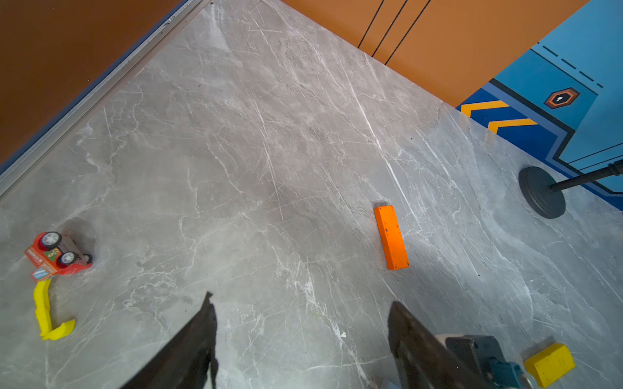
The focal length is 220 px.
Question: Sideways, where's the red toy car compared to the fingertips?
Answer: Left by 23.1 cm

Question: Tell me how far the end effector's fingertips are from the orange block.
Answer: ~26.6 cm

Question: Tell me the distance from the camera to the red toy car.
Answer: ~20.1 cm

